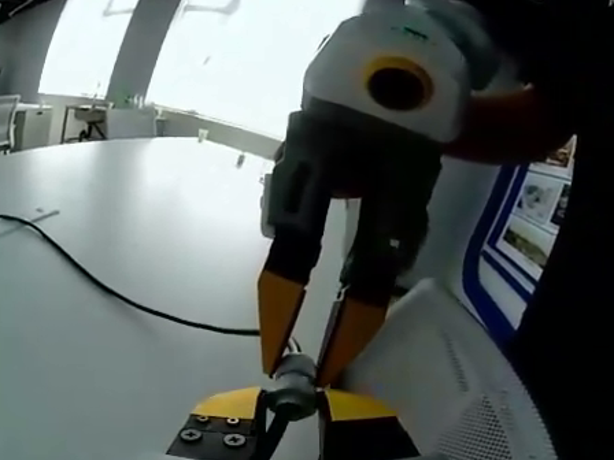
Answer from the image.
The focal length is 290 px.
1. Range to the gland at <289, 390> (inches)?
~4.3 inches
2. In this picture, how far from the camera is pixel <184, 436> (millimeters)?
~60 millimeters
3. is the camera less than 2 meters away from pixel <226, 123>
no
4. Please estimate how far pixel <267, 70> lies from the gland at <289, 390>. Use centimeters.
~275.5 centimeters
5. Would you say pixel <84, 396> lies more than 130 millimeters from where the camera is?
yes
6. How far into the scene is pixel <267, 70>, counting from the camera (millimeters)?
~2365 millimeters
